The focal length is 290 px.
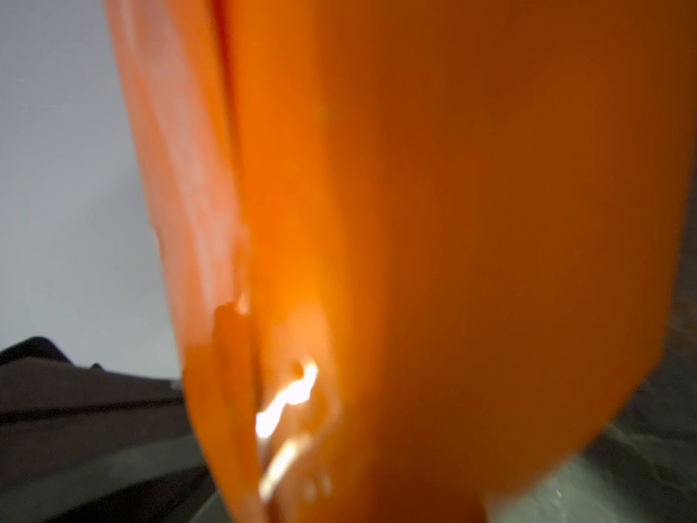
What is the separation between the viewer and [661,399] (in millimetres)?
62

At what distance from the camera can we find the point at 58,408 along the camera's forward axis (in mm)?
71

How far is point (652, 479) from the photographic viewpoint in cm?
6.6

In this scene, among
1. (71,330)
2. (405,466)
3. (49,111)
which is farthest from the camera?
(71,330)

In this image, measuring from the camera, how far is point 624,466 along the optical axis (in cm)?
7.1

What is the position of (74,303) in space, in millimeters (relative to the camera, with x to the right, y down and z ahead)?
(-427, 61, 494)

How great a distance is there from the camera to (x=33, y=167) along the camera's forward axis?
17.23 inches

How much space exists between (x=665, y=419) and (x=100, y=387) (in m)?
0.132

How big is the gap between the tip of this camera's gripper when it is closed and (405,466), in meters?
0.050

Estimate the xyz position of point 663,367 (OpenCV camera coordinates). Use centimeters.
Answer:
(6.9, 2.2, 6.0)

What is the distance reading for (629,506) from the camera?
0.234 feet

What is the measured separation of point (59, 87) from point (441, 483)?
620 mm

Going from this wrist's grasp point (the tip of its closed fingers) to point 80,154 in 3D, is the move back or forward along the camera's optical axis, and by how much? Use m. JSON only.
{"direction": "forward", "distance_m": 0.359}

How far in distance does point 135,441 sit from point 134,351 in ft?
1.951

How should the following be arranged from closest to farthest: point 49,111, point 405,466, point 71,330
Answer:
1. point 405,466
2. point 49,111
3. point 71,330

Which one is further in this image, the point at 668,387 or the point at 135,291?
the point at 135,291

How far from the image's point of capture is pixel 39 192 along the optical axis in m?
0.447

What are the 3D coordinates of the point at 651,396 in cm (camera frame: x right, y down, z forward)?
(6.9, 2.9, 6.3)

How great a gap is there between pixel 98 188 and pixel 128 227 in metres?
0.064

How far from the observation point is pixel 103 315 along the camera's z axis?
0.515m

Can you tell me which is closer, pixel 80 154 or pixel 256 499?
pixel 256 499

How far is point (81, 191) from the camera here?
18.35 inches

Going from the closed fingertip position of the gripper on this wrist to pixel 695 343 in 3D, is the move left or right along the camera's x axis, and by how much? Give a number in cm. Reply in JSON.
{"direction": "right", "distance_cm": 6.5}

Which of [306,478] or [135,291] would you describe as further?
[135,291]

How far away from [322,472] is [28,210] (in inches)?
23.78

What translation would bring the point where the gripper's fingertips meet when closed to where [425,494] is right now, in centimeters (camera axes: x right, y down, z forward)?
(0.7, -1.0, -4.5)

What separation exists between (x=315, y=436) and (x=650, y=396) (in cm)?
7.6
